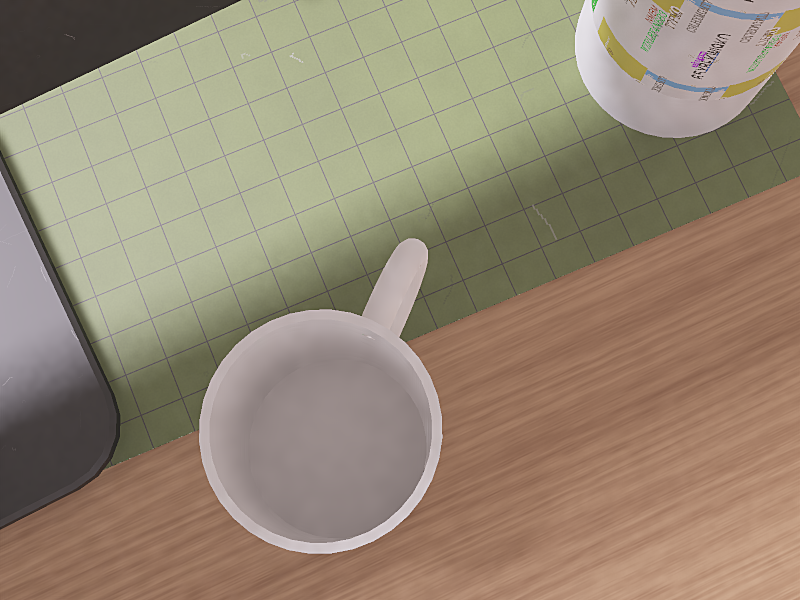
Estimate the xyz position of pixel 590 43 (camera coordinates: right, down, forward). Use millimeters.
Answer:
(71, -95, 421)

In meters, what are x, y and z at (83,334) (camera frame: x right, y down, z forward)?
(-0.118, 0.013, 0.420)

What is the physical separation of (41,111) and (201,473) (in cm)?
15.6

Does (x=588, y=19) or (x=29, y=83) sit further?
(x=588, y=19)

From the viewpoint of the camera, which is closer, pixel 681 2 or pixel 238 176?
pixel 681 2

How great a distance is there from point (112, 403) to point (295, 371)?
68 millimetres

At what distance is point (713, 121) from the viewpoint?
1.407ft

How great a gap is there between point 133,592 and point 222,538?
0.122 feet

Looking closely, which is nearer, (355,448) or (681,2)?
(681,2)

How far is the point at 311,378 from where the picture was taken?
1.378 ft

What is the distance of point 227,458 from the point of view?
360 mm

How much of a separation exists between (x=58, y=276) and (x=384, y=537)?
0.157m

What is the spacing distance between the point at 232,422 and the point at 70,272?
0.105 m

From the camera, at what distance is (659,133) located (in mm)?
439

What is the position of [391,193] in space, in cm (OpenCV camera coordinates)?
(-0.3, -4.1, 43.8)

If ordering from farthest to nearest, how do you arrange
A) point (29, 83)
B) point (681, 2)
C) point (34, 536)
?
point (34, 536), point (681, 2), point (29, 83)

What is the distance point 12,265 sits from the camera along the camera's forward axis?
42.3 cm

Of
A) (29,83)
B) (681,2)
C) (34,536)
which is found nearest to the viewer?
(29,83)

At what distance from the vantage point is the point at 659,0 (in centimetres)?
34.9

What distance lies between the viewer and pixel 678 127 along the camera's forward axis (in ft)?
1.411

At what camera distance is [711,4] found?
0.334m

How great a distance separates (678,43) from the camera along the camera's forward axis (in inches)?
14.33

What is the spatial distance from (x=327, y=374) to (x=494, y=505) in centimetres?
7.8
